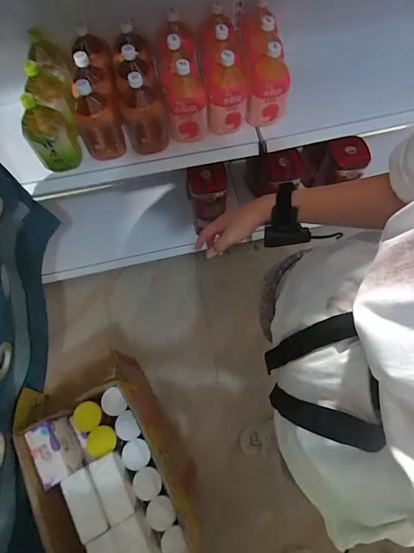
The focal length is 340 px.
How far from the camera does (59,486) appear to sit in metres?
0.718

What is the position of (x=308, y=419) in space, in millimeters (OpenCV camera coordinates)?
(115, 162, 385)

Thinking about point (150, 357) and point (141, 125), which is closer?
point (141, 125)

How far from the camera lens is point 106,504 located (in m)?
0.707

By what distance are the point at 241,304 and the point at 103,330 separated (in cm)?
57.3

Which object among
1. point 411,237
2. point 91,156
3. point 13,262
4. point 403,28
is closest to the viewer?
point 411,237

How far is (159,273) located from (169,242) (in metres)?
0.132

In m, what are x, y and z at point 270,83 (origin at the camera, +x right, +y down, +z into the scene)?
(0.154, -0.466, 0.823)

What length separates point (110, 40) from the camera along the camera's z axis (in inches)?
32.30

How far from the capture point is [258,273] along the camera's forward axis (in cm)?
139.4

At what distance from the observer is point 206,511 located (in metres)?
1.045

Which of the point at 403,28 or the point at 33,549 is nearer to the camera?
the point at 33,549

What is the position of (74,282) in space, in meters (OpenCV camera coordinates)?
(-0.502, 0.023, 1.290)

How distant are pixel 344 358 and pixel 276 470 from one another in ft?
3.173

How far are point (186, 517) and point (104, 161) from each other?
863 millimetres

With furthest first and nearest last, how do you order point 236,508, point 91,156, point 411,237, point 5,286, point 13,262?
1. point 236,508
2. point 91,156
3. point 13,262
4. point 5,286
5. point 411,237

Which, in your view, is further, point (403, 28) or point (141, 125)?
point (403, 28)

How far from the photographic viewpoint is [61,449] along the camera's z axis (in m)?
0.739

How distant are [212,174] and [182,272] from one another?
16.52 inches

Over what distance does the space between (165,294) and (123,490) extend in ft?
2.452

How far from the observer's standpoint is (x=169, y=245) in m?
1.299

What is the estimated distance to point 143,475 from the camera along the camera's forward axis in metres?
0.765

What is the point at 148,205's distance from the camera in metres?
1.469
